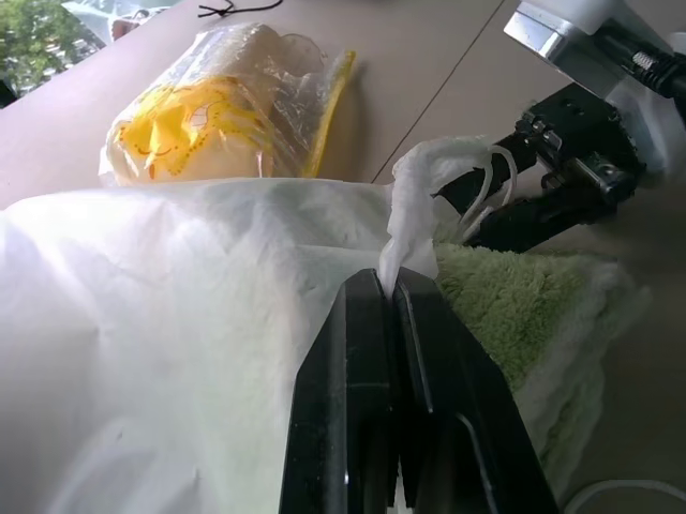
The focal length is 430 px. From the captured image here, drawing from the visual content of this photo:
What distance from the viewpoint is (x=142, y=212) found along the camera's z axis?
15.9 cm

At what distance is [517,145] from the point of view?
0.192 meters

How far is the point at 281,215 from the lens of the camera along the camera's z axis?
12.6 cm

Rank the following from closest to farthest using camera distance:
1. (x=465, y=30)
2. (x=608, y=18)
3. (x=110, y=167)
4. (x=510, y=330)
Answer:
(x=510, y=330) < (x=608, y=18) < (x=110, y=167) < (x=465, y=30)

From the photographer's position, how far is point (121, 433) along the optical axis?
161 millimetres

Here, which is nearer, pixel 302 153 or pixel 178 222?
pixel 178 222

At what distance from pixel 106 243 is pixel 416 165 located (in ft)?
0.449

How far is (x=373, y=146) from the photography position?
0.295 metres

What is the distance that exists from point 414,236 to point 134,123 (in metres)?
0.231

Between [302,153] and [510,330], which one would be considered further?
[302,153]

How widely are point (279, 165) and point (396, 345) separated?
8.19 inches

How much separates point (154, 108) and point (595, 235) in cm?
26.2

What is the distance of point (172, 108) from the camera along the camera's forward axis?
10.14 inches

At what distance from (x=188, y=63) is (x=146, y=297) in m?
0.219

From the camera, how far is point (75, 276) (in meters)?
0.188

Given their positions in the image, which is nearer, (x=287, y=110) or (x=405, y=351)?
(x=405, y=351)

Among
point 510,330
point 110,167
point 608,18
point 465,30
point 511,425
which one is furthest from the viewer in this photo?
point 465,30

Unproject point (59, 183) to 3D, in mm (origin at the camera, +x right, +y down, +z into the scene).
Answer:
(-222, -58, 327)

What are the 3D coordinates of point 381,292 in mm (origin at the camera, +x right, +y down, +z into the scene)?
(7, 7, 82)

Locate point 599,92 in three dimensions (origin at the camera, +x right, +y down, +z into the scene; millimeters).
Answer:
(101, -65, 165)

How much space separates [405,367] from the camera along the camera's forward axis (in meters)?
0.066

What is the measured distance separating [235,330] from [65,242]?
5.15 inches

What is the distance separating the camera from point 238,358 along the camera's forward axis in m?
0.110
